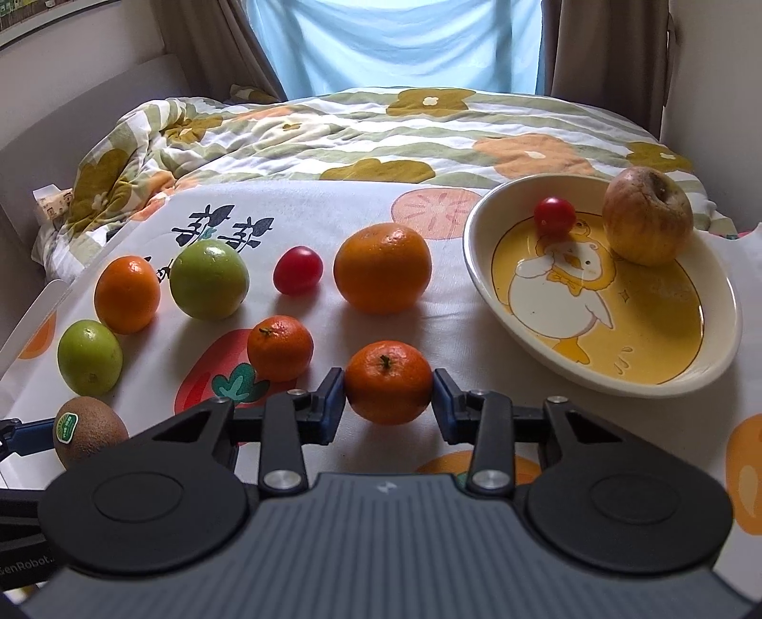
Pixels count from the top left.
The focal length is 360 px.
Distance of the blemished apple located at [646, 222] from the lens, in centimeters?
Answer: 17.5 centimeters.
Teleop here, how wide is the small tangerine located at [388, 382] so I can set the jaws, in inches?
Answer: 1.3 inches.
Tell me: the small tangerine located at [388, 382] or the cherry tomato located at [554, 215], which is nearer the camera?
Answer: The small tangerine.
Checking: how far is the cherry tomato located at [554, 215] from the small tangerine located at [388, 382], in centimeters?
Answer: 18.2 centimeters.
